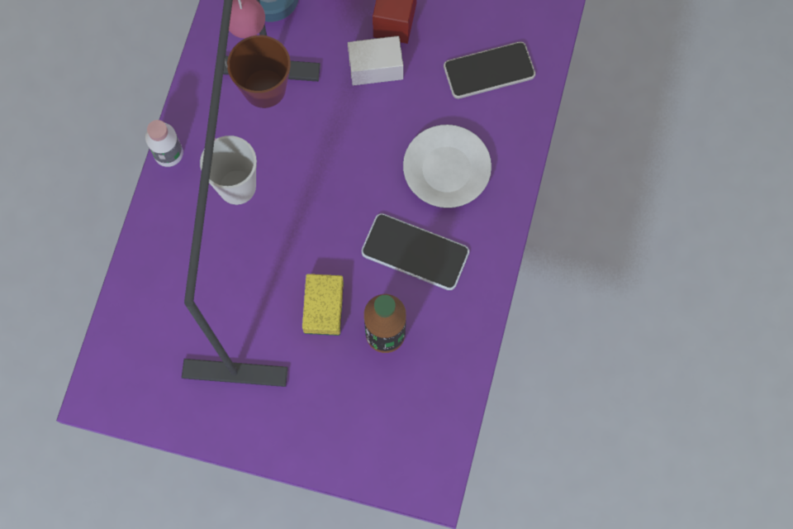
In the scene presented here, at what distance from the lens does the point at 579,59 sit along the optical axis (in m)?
2.89

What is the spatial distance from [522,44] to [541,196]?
80.6 centimetres

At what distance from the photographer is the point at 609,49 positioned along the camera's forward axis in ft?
9.52

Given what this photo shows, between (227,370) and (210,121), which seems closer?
(210,121)

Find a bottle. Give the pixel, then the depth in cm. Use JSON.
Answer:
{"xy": [163, 143], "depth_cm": 190.2}

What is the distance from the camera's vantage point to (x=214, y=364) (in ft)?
6.16

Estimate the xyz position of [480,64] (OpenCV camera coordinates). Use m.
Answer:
(0.138, -0.330, 2.020)

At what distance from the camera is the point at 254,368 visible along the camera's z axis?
6.154ft

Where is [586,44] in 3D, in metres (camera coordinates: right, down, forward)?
(0.449, -0.521, 2.904)

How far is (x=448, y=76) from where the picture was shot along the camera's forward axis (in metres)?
2.01

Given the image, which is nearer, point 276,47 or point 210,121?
point 210,121

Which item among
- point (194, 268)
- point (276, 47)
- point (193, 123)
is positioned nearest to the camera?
point (194, 268)

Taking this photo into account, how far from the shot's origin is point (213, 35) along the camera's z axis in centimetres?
204.3

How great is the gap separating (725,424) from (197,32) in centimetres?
141.5

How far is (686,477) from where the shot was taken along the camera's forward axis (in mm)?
2625

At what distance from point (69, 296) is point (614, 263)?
121.8 centimetres

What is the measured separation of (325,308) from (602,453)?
3.281 ft

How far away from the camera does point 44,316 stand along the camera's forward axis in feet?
8.92
